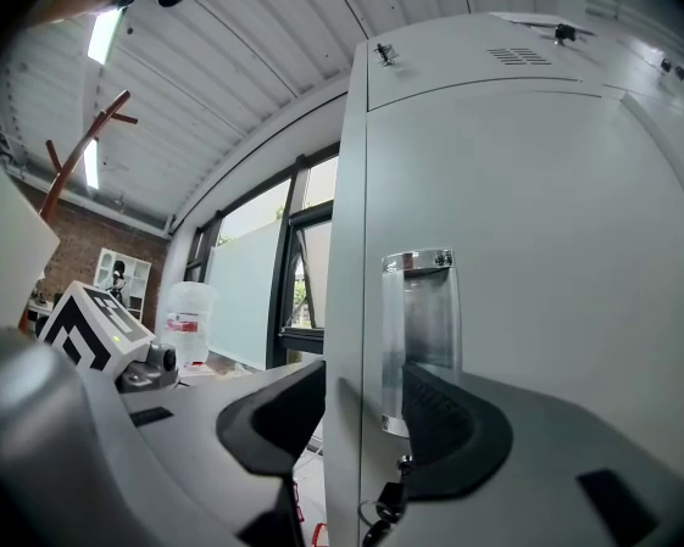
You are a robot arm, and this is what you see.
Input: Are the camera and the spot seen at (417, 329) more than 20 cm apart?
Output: No.
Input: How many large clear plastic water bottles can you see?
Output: You can see one large clear plastic water bottle.
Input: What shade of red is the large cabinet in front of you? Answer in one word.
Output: Grey
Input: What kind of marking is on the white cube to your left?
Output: The white cube has a bold black, blocky square pattern like a printed marker.
